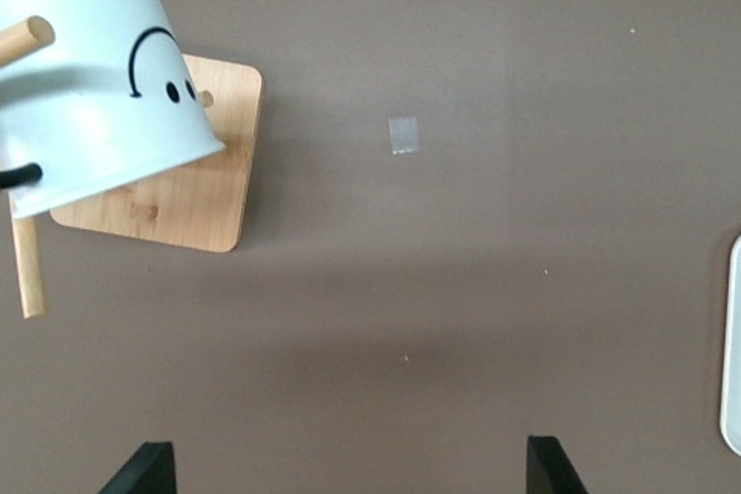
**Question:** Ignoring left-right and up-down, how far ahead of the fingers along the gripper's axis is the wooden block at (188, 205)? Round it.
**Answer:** 35 cm.

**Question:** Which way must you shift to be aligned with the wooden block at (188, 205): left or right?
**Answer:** Left.

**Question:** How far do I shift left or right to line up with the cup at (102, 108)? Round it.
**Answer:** 10 cm left.

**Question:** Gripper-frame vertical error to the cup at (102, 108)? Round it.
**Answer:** 10 cm up.

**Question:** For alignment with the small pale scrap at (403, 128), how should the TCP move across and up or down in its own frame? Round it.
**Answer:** 2 cm right, then 12 cm up.

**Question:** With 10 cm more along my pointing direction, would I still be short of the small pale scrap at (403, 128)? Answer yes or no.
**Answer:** Yes.

